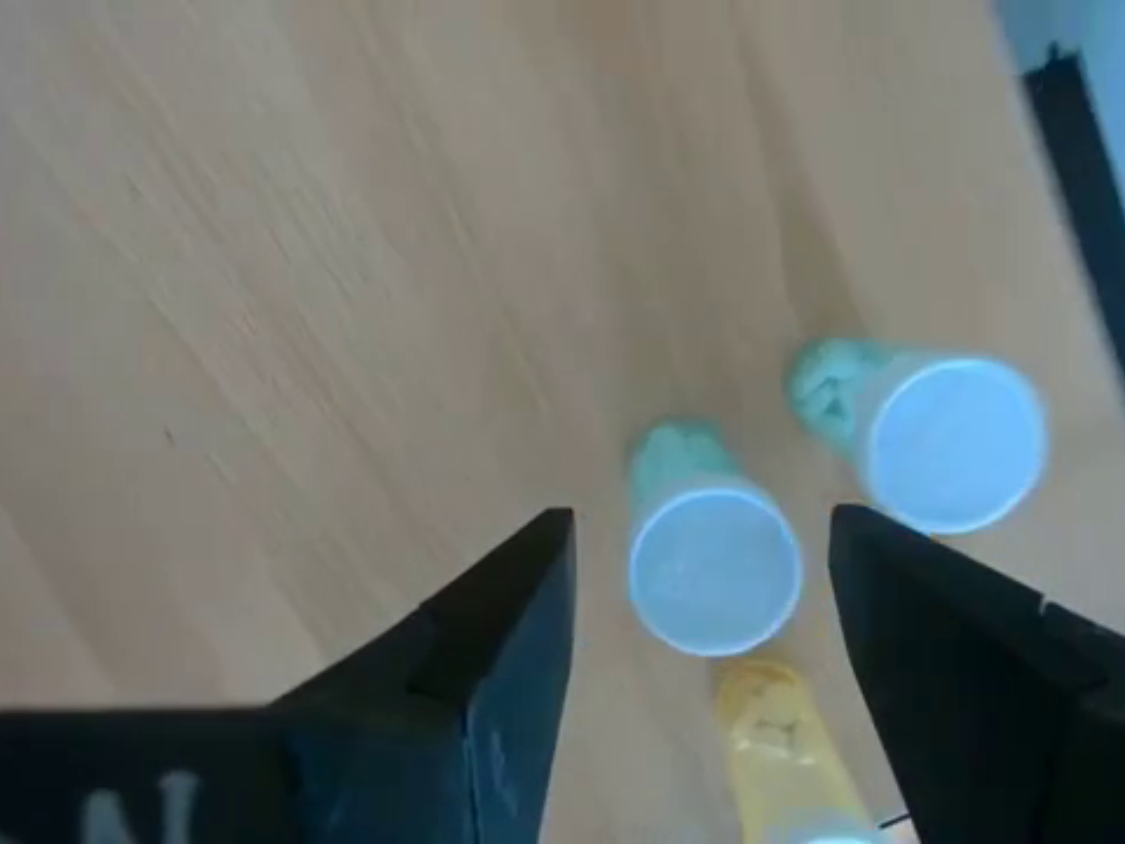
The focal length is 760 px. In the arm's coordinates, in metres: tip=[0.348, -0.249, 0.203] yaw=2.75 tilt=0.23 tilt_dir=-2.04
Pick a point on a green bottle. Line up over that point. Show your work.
Green bottle: pixel (706, 559)
Where the gripper would land: (697, 545)
Error right in the picture ≈ 0.002 m
Error up in the picture ≈ -0.001 m
Picture right, in the arm's axes = (cos(yaw), sin(yaw)) = (cos(2.75), sin(2.75)) = (-0.924, 0.382)
Picture up, in the arm's axes = (-sin(yaw), cos(yaw)) = (-0.382, -0.924)
Move = error right * picture right + error up * picture up = 0.002 * (-0.924, 0.382) + (-0.001) * (-0.382, -0.924) = (-0.001, 0.002) m
Goal = tip + move = (0.348, -0.249) + (-0.001, 0.002) = (0.347, -0.247) m
Length of the move = sqrt((-0.001)^2 + 0.002^2) = 0.002 m
Lined up before the move (within 0.02 m)? 0.002 < 0.02, so yes
